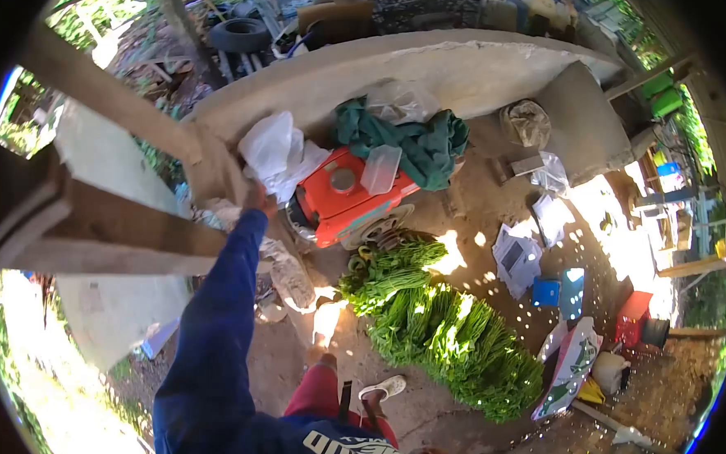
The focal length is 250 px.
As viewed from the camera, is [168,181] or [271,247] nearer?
[271,247]

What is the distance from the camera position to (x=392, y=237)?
1091 millimetres

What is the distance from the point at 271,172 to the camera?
800mm

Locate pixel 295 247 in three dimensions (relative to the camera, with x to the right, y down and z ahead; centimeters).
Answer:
(-34.8, 10.4, 125.9)

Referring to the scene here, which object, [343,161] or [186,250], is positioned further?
[343,161]

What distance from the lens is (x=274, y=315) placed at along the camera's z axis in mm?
1316

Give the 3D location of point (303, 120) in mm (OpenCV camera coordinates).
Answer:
(-205, -369, 795)

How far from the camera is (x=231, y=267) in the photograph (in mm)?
395

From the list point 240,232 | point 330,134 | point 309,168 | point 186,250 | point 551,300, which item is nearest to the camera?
point 240,232

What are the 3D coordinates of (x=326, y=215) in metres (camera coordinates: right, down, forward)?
(-0.122, -0.040, 0.846)

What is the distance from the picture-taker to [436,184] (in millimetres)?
900

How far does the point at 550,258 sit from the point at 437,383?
1126mm

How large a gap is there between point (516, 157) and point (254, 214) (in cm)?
158.5

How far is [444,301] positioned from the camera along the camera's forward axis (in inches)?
45.62

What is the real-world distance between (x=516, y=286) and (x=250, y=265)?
1.51m

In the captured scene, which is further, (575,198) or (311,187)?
(575,198)

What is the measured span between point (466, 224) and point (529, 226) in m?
0.50

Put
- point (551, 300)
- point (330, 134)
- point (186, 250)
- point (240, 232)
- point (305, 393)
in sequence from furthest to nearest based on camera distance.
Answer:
point (551, 300)
point (330, 134)
point (186, 250)
point (305, 393)
point (240, 232)

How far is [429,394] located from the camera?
1220 mm

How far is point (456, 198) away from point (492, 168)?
1.583 ft

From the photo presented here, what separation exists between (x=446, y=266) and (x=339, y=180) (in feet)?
2.59

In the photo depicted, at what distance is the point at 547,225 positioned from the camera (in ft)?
4.45

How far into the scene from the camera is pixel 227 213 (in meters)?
0.74
